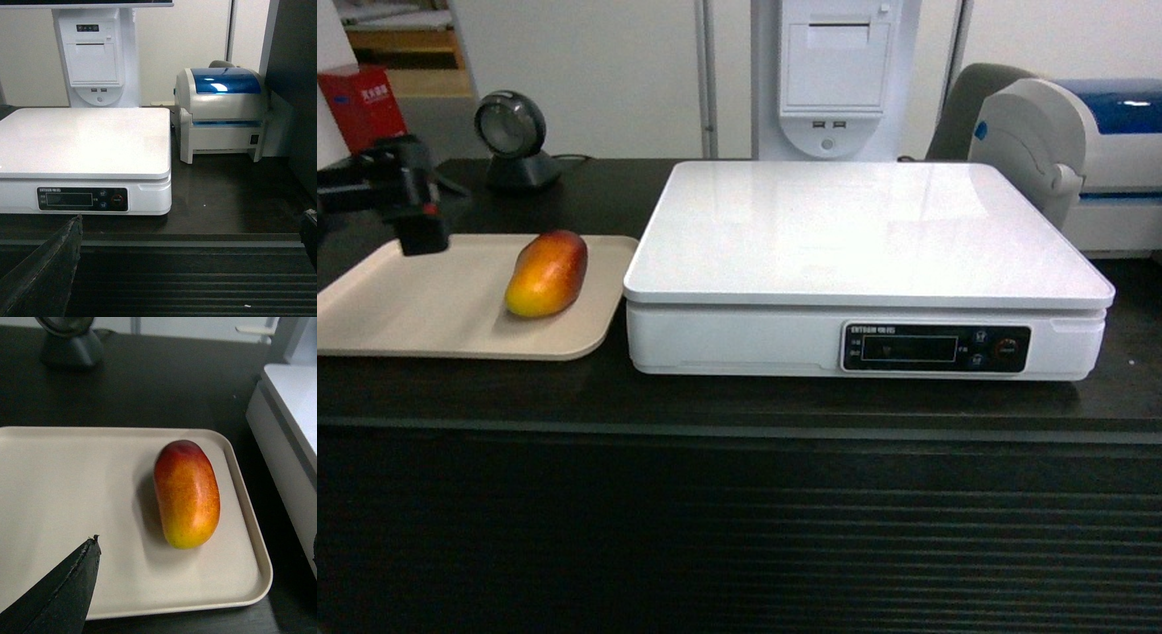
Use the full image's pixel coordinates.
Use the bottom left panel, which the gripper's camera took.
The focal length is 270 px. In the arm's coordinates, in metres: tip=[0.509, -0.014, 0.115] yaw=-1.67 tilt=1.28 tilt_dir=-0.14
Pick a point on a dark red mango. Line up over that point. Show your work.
Dark red mango: pixel (187, 494)
Where the gripper would land: (174, 633)
Offset right in the image: about 0.006 m
Offset up in the image: about 0.092 m
Image right, in the arm's axes = (cos(yaw), sin(yaw)) = (cos(-1.67), sin(-1.67)) = (-0.099, -0.995)
Image up, in the arm's axes = (-sin(yaw), cos(yaw)) = (0.995, -0.099)
Move = offset right * image right + offset up * image up = 0.006 * (-0.099, -0.995) + 0.092 * (0.995, -0.099) = (0.091, -0.015) m
Goal = tip + move = (0.509, -0.014) + (0.091, -0.015) = (0.600, -0.029) m
Length of the move = sqrt(0.091^2 + (-0.015)^2) = 0.092 m
Lined up before the move (within 0.02 m)? 0.092 >= 0.02, so no
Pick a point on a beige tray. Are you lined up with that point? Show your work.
Beige tray: pixel (43, 494)
Where the gripper would land: (174, 633)
Offset right in the image: about -0.137 m
Offset up in the image: about 0.127 m
Image right, in the arm's axes = (cos(yaw), sin(yaw)) = (cos(-1.67), sin(-1.67)) = (-0.099, -0.995)
Image up, in the arm's axes = (-sin(yaw), cos(yaw)) = (0.995, -0.099)
Move = offset right * image right + offset up * image up = -0.137 * (-0.099, -0.995) + 0.127 * (0.995, -0.099) = (0.140, 0.124) m
Goal = tip + move = (0.509, -0.014) + (0.140, 0.124) = (0.649, 0.110) m
Length of the move = sqrt(0.140^2 + 0.124^2) = 0.187 m
Lined up (within 0.02 m)? 0.187 >= 0.02, so no
